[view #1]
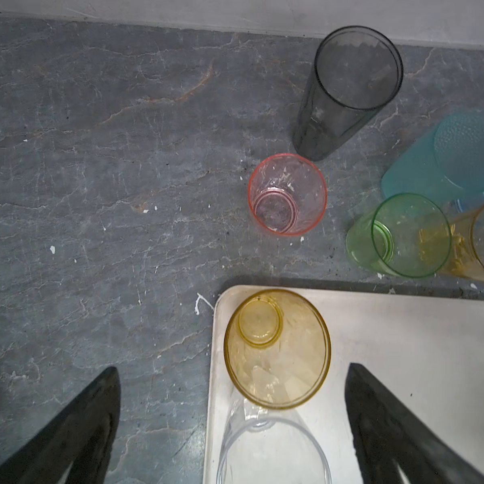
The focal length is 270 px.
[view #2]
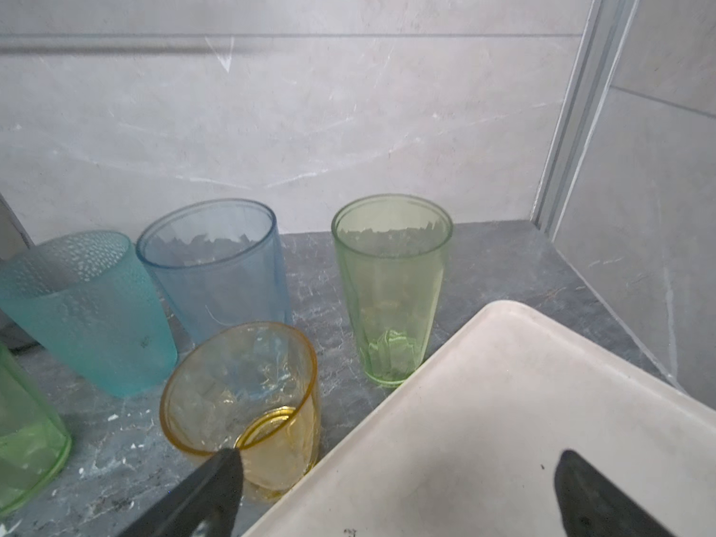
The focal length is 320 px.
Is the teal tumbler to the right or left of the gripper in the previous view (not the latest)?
Right
